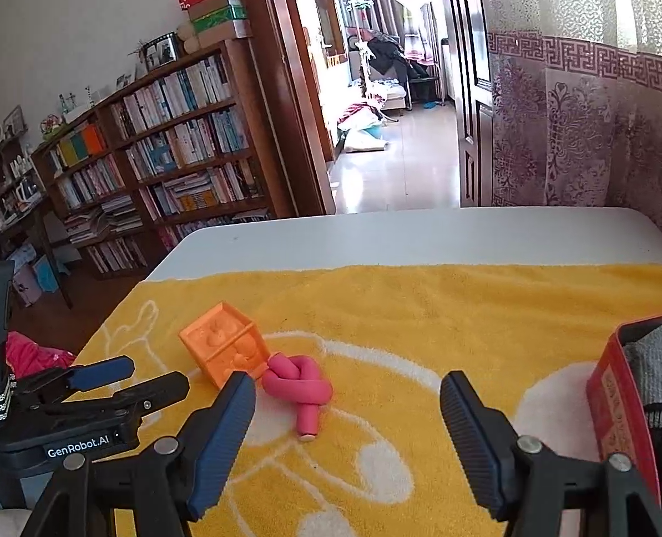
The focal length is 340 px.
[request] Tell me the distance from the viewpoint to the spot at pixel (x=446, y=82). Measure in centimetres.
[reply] It's 379.6cm away.
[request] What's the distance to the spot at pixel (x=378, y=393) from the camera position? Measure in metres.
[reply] Approximately 0.242m.
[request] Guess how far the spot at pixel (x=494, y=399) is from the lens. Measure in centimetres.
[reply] About 21.1cm from the camera.
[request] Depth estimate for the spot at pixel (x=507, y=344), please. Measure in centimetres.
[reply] Close to 24.7cm.
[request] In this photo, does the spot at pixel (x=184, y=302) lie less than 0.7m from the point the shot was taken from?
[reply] Yes.
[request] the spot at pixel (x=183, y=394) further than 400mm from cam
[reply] No.
